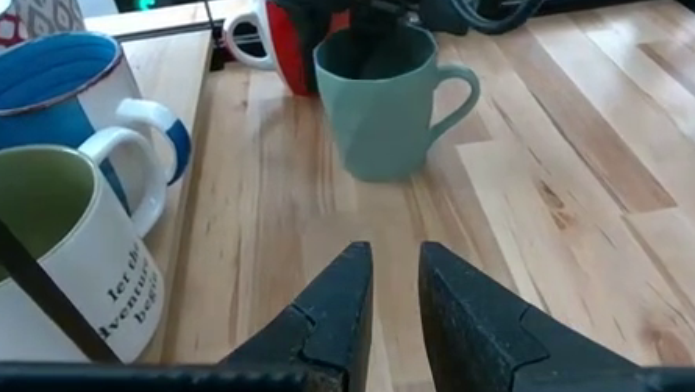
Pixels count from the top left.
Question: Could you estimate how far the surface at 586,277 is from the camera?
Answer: 314 millimetres

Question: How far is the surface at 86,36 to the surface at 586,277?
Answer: 336 millimetres

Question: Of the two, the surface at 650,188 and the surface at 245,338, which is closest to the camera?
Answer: The surface at 245,338

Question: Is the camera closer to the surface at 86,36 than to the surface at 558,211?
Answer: Yes

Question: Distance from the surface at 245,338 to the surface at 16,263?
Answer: 171 millimetres

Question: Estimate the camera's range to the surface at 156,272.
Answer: 265 millimetres

